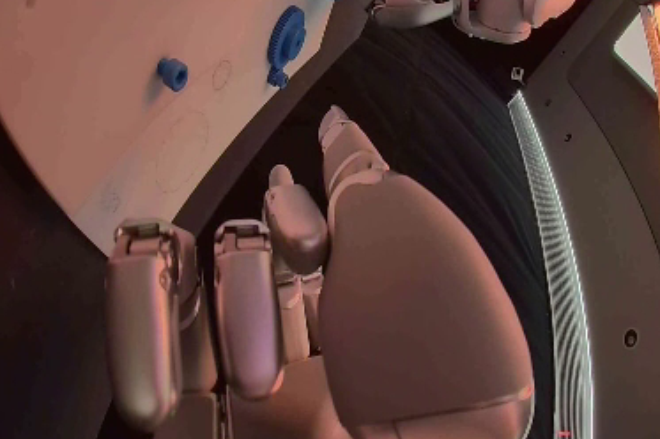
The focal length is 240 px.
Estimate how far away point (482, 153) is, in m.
1.460
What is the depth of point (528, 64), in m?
2.297
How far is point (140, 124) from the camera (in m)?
0.102
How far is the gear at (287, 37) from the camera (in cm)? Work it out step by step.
Actual span ≈ 7.9 cm
Endpoints: (268, 82), (300, 9)
Span in pixels = √((300 − 268)² + (82 − 9)²) = 80 px
Depth = focal length × actual span ÷ span in pixels = 240 × 7.9 ÷ 80 = 23.7 cm
